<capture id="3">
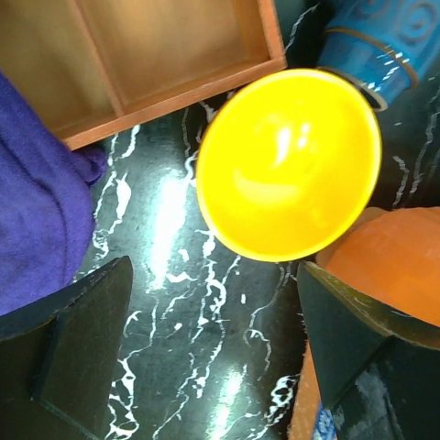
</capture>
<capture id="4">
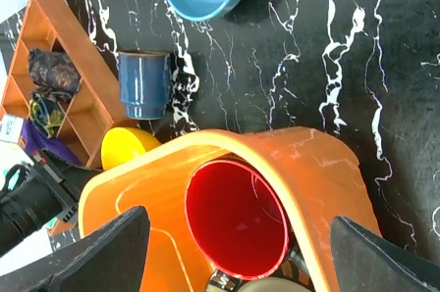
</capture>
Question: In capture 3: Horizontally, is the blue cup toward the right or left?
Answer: right

